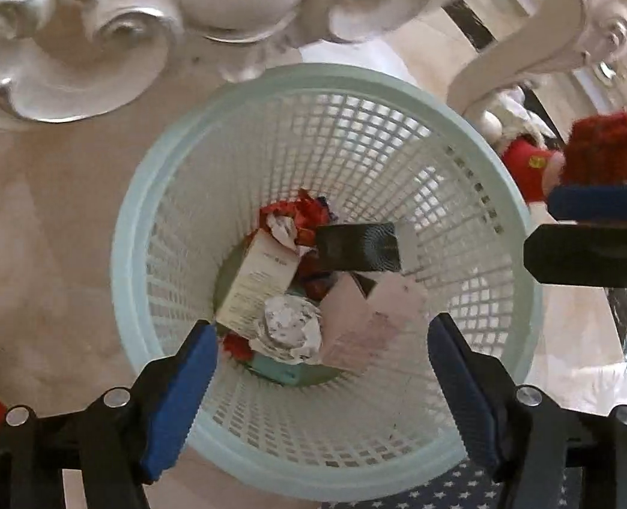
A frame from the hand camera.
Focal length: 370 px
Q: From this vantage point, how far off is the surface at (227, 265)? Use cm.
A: 34.3 cm
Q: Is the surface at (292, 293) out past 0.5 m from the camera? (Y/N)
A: N
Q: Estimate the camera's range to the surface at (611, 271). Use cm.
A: 8.0 cm
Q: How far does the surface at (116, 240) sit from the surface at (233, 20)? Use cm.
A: 11.4 cm
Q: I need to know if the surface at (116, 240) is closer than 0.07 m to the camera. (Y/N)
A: N
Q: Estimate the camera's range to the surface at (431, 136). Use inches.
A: 9.4 in
